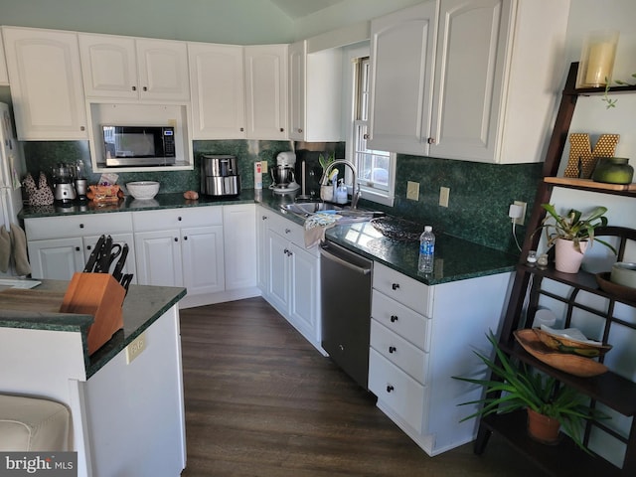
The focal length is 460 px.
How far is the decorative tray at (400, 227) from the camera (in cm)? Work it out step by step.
Endpoints: (371, 221), (420, 235)
True span ≈ 31.9 cm
Span in pixels = √((420 − 371)² + (235 − 221)²) = 51 px
Distance = focal length × true span / span in pixels = 460 × 31.9 / 51 = 287.7 cm
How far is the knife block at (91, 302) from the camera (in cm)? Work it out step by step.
Endpoints: (90, 272), (90, 355)
True span ≈ 25.0 cm
Span in pixels = 355 − 272 = 83 px
Distance = focal length × true span / span in pixels = 460 × 25.0 / 83 = 138.6 cm
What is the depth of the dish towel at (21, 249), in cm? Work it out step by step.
Endpoints: (15, 223), (23, 276)
True span ≈ 33.6 cm
Span in pixels = √((23 − 15)² + (276 − 223)²) = 54 px
Distance = focal length × true span / span in pixels = 460 × 33.6 / 54 = 286.2 cm
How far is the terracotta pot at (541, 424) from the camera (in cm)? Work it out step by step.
Endpoints: (527, 408), (555, 442)
True span ≈ 19.2 cm
Span in pixels = √((555 − 527)² + (442 − 408)²) = 44 px
Distance = focal length × true span / span in pixels = 460 × 19.2 / 44 = 200.7 cm
